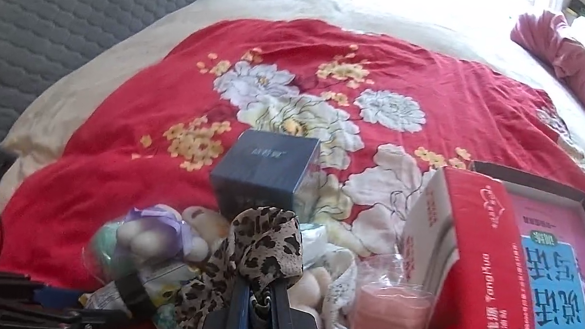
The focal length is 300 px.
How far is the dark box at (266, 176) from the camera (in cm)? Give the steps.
Physical size: about 7.5 cm
Edge pixels: (212, 169), (301, 182)
Size in the image = sqrt((301 - 212)^2 + (182 - 169)^2) = 90 px
Distance from the camera = focal length * physical size / size in the image = 300 * 7.5 / 90 = 25.0 cm
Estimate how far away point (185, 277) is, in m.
0.205
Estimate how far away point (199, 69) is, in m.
0.483
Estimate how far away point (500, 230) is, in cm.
15.6
